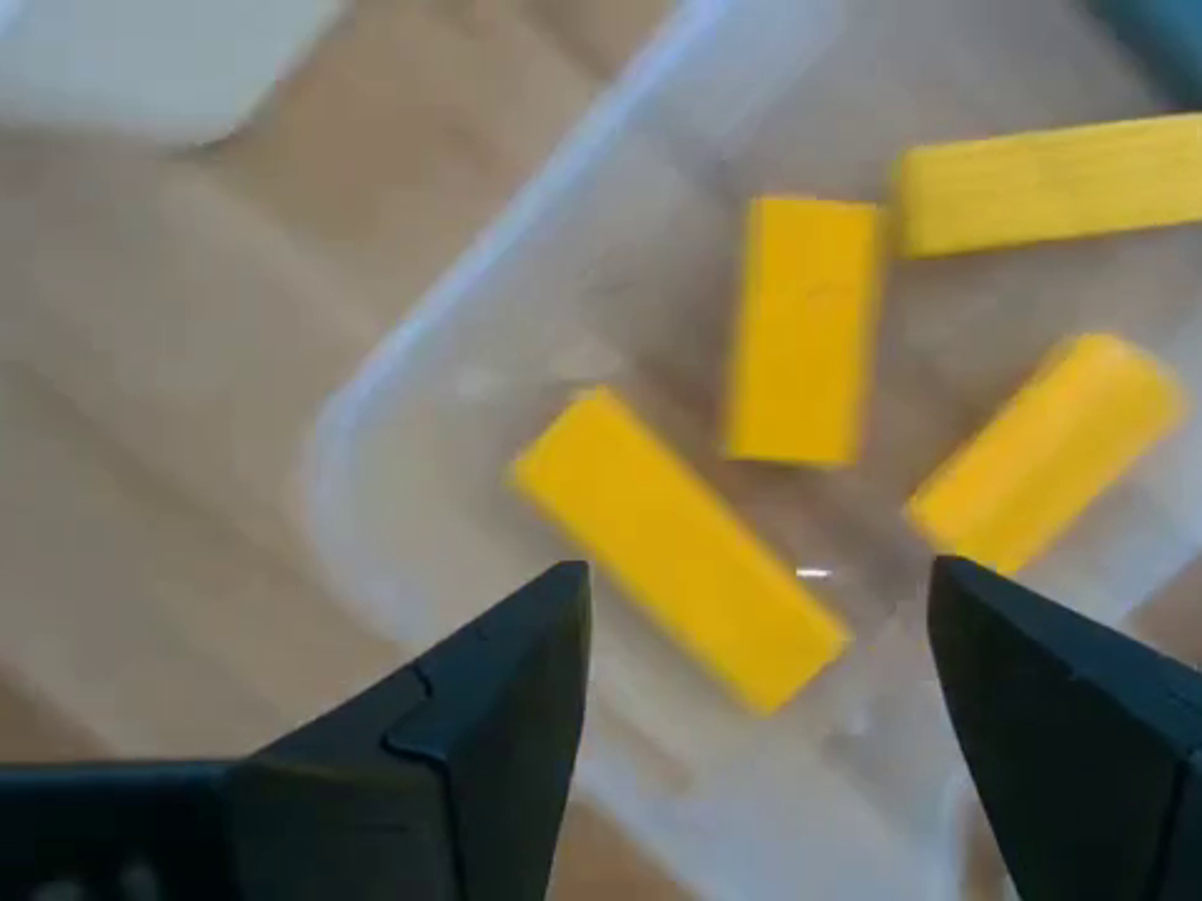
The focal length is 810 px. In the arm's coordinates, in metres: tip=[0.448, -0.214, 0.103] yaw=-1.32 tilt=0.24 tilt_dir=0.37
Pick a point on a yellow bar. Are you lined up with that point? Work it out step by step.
Yellow bar: at (622, 496)
Going straight down, the gripper lands at: (741, 478)
Offset right in the picture: about -0.029 m
Offset up in the picture: about -0.002 m
Picture right, in the arm's axes = (cos(yaw), sin(yaw)) = (cos(-1.32), sin(-1.32)) = (0.248, -0.969)
Picture up, in the arm's axes = (-sin(yaw), cos(yaw)) = (0.969, 0.248)
Move = offset right * picture right + offset up * picture up = -0.029 * (0.248, -0.969) + (-0.002) * (0.969, 0.248) = (-0.009, 0.028) m
Target = tip + move = (0.448, -0.214) + (-0.009, 0.028) = (0.439, -0.186) m
Length of the move = sqrt((-0.009)^2 + 0.028^2) = 0.029 m
Lined up (within 0.02 m)? 0.029 >= 0.02, so no
